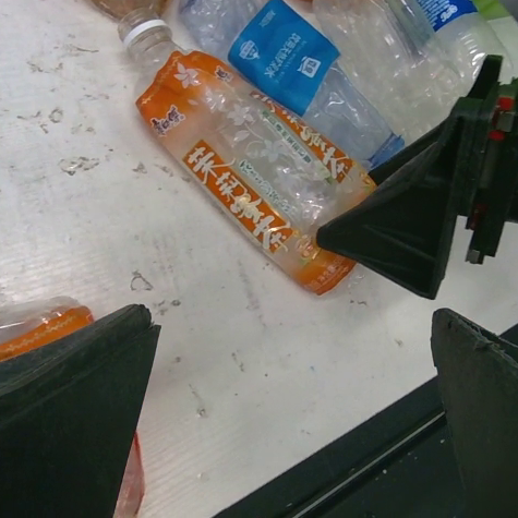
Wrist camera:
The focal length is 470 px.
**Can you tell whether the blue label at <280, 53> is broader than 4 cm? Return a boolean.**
true

